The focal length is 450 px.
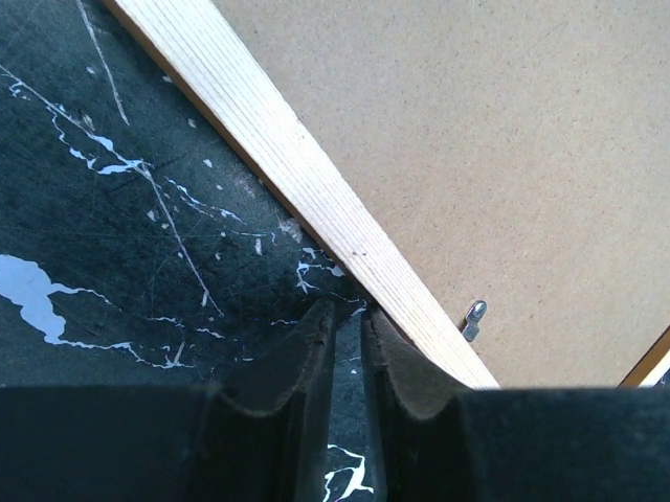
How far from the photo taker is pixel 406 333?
0.16 m

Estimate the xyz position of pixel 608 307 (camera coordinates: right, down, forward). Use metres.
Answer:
(0.131, 0.027, 0.210)

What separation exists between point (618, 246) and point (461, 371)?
9.4 centimetres

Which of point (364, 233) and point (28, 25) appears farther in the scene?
point (364, 233)

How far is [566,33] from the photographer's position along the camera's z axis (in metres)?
0.14

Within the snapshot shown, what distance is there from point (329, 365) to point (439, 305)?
0.05 meters

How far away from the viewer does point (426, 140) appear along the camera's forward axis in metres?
0.14

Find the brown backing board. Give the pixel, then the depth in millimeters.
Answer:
[566,156], 163 millimeters

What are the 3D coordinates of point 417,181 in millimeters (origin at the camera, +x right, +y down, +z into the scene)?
(26, -22, 140)

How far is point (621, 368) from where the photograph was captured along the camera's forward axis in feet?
0.77

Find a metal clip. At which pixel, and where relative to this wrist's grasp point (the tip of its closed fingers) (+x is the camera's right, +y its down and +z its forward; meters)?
(472, 318), offset (0.049, 0.007, 0.023)

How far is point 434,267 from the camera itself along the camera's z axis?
6.11 inches

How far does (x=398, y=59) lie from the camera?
0.408 ft

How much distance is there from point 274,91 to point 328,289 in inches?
2.50

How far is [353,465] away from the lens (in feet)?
0.60

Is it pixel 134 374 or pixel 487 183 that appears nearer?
pixel 134 374

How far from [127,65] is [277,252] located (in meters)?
0.06

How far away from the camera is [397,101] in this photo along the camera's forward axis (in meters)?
0.13

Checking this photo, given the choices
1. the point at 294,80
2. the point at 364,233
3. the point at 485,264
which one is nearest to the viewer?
the point at 294,80
